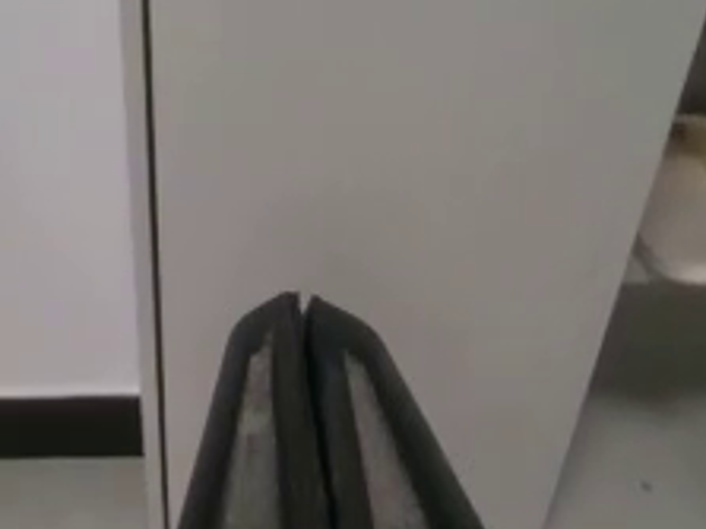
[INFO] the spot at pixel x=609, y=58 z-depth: 0.465 metres
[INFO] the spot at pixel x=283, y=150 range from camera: 0.456 metres
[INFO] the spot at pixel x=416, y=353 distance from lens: 0.540 metres
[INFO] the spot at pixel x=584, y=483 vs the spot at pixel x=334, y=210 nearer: the spot at pixel x=334, y=210
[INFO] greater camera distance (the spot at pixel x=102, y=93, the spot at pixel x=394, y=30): the spot at pixel x=102, y=93
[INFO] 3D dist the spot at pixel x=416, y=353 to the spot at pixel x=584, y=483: 0.280 metres
